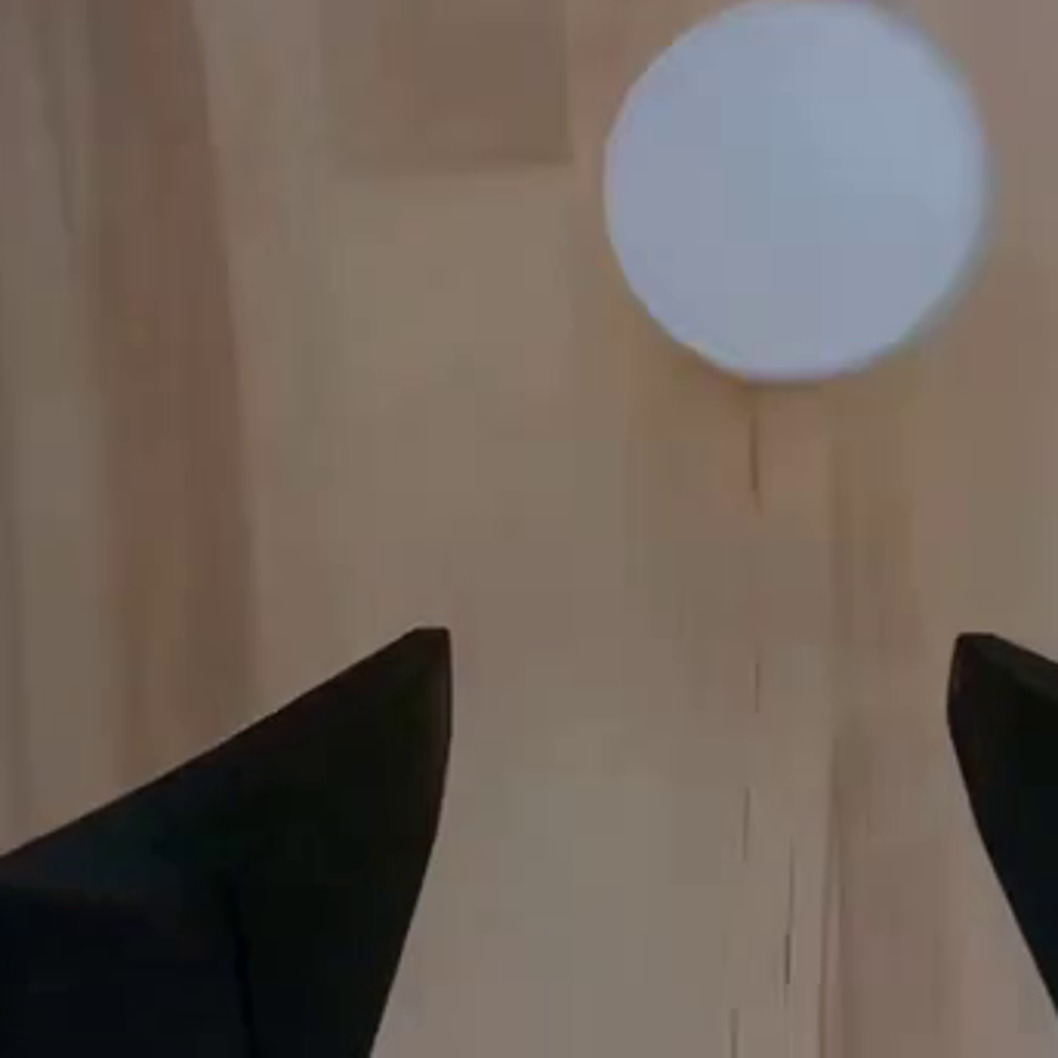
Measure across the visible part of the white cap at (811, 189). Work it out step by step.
Real span ≈ 4.3 cm
Edge pixels: (606, 189), (985, 189)
Span in the image = 985 - 606 = 379 px
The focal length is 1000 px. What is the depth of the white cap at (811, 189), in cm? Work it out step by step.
Distance from the camera = focal length · real span / span in the image = 1000 · 4.3 / 379 = 11.3 cm
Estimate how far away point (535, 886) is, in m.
0.188
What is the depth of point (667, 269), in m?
0.115
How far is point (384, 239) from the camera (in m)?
0.184
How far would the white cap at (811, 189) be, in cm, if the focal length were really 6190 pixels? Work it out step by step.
Distance from the camera = focal length · real span / span in the image = 6190 · 4.3 / 379 = 70.2 cm
